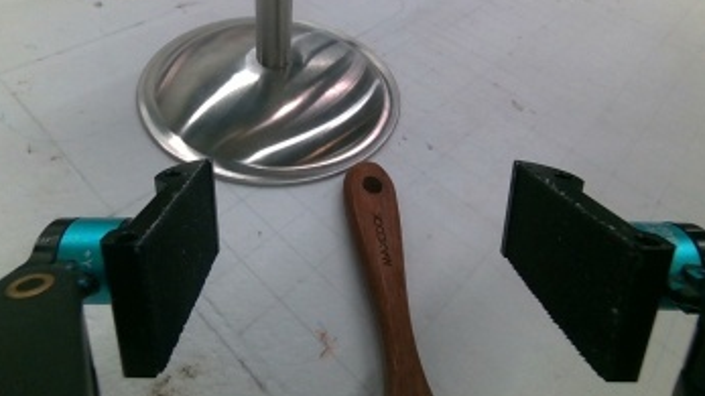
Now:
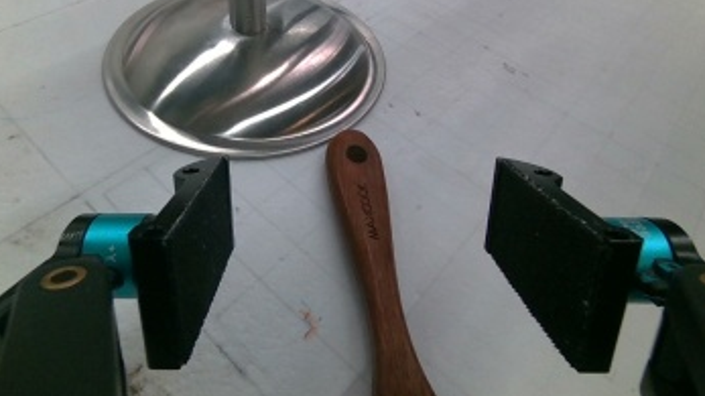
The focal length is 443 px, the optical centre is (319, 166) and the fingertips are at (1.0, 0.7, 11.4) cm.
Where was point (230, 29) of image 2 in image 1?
[255, 62]
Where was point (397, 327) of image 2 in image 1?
[407, 350]
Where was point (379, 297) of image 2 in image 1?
[392, 321]
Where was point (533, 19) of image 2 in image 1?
[541, 58]
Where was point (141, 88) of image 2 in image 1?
[171, 115]
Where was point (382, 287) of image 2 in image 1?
[395, 311]
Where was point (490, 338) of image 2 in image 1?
[496, 363]
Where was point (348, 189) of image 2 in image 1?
[364, 218]
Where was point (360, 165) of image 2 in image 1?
[375, 195]
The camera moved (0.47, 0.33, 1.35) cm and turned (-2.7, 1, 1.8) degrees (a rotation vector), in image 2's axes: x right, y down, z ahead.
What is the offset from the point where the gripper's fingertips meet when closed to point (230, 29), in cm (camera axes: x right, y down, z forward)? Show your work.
In image 1: (255, 62)
Lens distortion: small
With the camera's turn undone = (255, 62) rotated by (2.7, -1, -1.8) degrees = (243, 42)
Parallax in x = 243 - 230 = 13 px
Pixels from centre = 243 - 319 = -76 px
Depth = (focal length * move right - pixels from centre * move ahead) / parallax = (443 * 0.47 - (-76) * 1.35) / 13 = (208.21 - (-102.6)) / 13 = 310.81 / 13 = 23.9 cm
Right of the camera = (x - centre x) * depth / focal length = (230 - 319) * 23.9 / 443 = -4.8 cm
Down from the camera = (y - centre y) * depth / focal length = (29 - 166) * 23.9 / 443 = -7.4 cm
Offset = (right, down, depth) - fingertips = (-4.8, -7.4, 23.9) - (1.0, 0.7, 11.4) = (-5.8, -8.1, 12.5) cm
If I closed now, would that point be between the fingertips? no
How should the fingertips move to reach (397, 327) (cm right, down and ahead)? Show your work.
In image 1: (407, 350)
Lens distortion: small
With the camera's turn undone = (407, 350) rotated by (2.7, -1, -1.8) degrees = (403, 323)
Parallax in x = 403 - 397 = 6 px, too small to triangulate
Depth by eye: about 14.5 cm
Right of the camera = (x - centre x) * depth / focal length = (397 - 319) * 14.5 / 443 = 2.6 cm
Down from the camera = (y - centre y) * depth / focal length = (327 - 166) * 14.5 / 443 = 5.3 cm
Offset = (right, down, depth) - fingertips = (2.6, 5.3, 14.5) - (1.0, 0.7, 11.4) = (1.6, 4.6, 3.1) cm
If I closed now, would that point be between the fingertips? no
